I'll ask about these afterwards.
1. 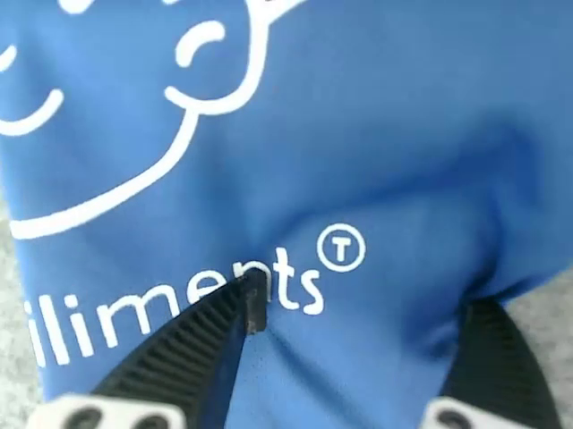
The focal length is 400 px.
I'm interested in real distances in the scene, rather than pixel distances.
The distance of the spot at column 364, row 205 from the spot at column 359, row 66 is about 0.037 m.
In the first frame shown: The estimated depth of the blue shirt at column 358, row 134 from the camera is 0.107 m.
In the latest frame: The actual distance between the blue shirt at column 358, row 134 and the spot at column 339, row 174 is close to 0.012 m.
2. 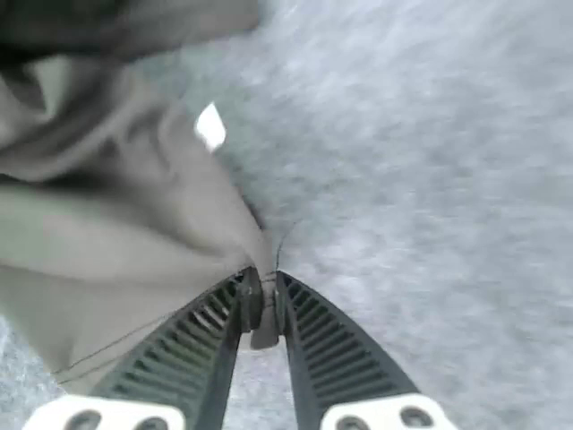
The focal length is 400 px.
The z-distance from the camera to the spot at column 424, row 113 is 0.184 m.
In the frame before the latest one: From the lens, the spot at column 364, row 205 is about 0.114 m away.
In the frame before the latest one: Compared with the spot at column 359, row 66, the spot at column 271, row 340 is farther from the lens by 0.028 m.
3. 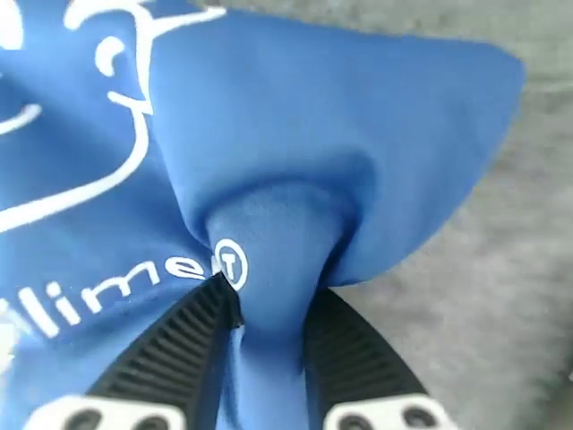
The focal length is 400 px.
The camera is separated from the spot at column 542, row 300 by 0.158 m.
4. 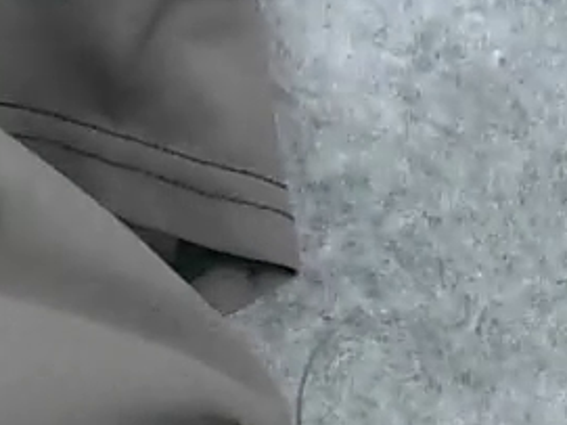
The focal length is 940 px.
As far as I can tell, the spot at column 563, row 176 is 0.251 m from the camera.
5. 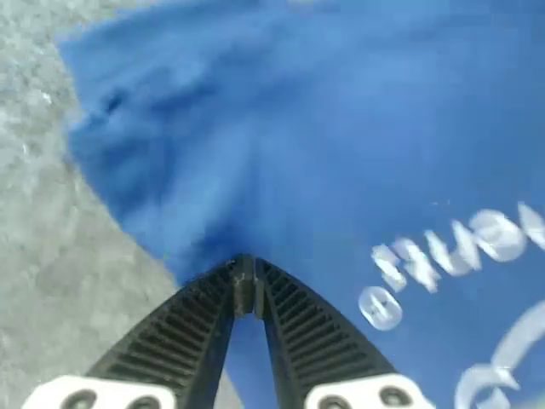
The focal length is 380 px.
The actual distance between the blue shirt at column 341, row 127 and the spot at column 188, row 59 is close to 0.053 m.
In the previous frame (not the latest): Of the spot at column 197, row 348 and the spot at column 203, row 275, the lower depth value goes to the spot at column 197, row 348.
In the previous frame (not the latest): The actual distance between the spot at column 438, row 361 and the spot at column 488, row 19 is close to 0.089 m.
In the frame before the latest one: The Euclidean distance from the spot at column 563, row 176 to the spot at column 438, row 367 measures 0.061 m.
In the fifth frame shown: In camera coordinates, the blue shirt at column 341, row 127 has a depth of 0.125 m.
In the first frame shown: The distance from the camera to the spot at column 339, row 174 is 0.111 m.
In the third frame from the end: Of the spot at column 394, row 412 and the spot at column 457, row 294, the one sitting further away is the spot at column 457, row 294.
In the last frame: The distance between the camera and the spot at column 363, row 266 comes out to 0.146 m.
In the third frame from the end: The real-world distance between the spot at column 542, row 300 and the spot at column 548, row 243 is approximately 0.026 m.
